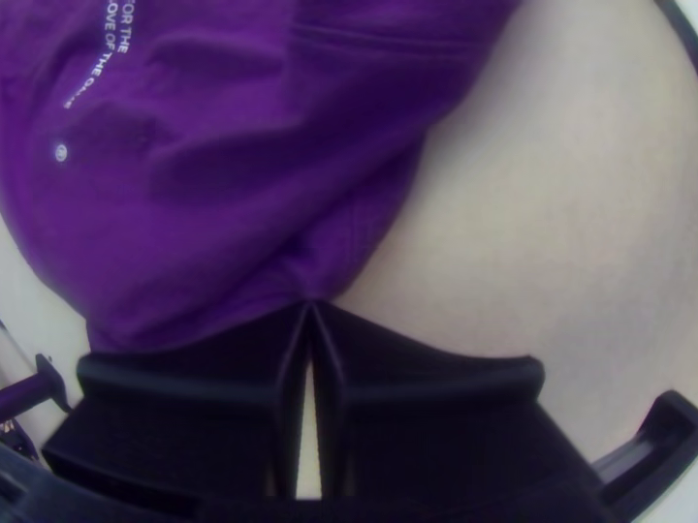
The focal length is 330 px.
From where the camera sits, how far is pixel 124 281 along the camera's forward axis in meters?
0.12

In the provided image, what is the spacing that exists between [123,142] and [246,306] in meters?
0.10

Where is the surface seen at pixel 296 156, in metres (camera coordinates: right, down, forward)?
(-0.017, -0.035, 0.107)

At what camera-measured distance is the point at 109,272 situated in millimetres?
123

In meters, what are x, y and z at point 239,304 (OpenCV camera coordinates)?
(-0.043, 0.018, 0.127)

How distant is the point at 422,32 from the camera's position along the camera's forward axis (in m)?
0.08

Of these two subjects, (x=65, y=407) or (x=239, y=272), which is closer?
(x=239, y=272)

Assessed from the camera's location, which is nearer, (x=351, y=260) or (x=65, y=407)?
(x=351, y=260)

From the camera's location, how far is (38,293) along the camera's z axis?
0.19 meters

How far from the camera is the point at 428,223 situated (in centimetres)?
12.7

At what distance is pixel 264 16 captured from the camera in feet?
0.36

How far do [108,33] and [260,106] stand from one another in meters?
0.12

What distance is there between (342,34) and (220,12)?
0.08 metres

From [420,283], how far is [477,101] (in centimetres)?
7.7

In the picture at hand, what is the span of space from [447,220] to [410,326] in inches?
1.82

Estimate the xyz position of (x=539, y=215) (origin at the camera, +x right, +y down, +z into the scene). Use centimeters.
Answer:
(7.8, -1.6, 11.9)

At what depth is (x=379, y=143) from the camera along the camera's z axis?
4.07 inches

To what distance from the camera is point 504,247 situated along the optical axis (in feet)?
0.41

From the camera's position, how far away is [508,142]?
0.12 m

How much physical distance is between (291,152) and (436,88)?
0.173 feet
